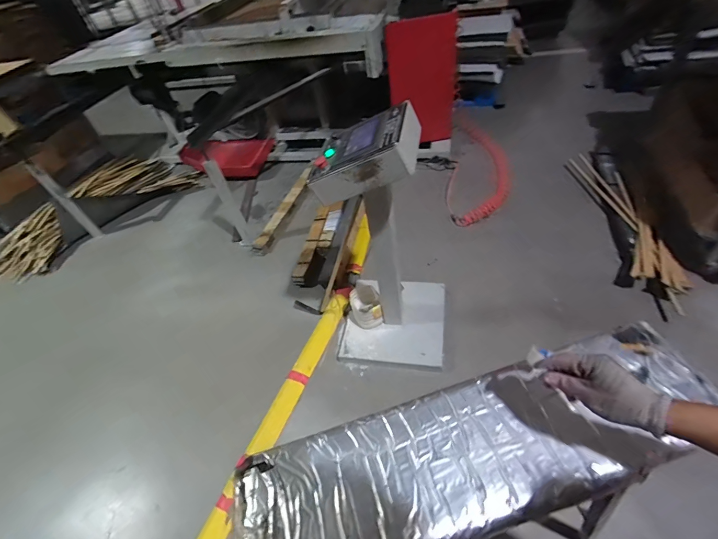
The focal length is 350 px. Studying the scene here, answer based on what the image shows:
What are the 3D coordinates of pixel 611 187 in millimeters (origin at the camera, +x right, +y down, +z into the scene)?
(1462, -474, 2040)

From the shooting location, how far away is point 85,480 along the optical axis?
1.376 m

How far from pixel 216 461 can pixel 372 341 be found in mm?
816

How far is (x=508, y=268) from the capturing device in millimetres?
1755

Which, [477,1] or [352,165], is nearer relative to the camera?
[352,165]

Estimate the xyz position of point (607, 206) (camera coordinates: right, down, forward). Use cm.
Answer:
(136.5, -34.2, 192.8)

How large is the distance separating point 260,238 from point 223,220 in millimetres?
540

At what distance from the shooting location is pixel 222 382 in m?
1.628

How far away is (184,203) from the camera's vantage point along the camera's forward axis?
259.3 centimetres

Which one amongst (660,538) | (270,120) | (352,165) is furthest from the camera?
(270,120)

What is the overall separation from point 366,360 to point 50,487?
1.299m

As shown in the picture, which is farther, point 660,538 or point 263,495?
point 660,538

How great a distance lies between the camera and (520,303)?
5.797 feet

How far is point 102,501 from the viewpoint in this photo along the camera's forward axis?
1340mm

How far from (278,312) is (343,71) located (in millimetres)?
1490

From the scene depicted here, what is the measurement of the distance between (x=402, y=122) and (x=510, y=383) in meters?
0.665

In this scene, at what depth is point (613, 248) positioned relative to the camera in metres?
1.810

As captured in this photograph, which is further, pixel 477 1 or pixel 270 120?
pixel 270 120

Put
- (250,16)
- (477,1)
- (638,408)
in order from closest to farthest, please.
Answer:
(638,408)
(477,1)
(250,16)

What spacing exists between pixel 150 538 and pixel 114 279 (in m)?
1.729

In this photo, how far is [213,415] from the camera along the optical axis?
1.556m

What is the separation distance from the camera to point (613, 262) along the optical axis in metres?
1.815

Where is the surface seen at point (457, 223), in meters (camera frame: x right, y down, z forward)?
(0.586, -0.271, 2.088)
